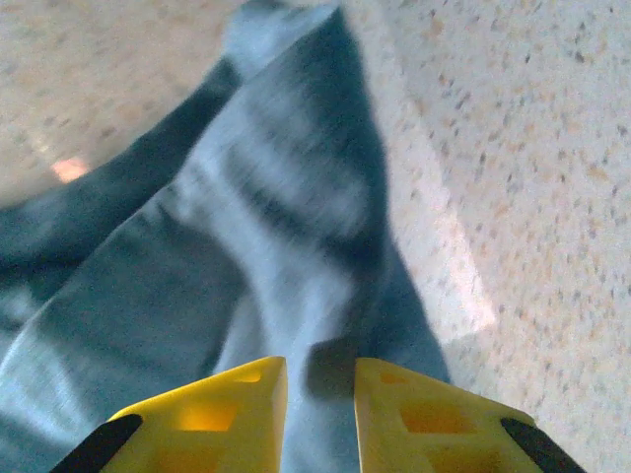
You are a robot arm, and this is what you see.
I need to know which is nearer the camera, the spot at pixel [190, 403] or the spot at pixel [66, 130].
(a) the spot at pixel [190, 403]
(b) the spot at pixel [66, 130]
(a) the spot at pixel [190, 403]

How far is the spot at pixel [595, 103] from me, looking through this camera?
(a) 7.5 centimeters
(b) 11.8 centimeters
(b) 11.8 centimeters

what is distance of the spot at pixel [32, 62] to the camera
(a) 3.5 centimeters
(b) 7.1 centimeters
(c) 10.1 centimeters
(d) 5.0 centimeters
(c) 10.1 centimeters

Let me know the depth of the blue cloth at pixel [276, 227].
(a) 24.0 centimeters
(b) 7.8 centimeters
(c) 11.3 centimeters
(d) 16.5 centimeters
(c) 11.3 centimeters

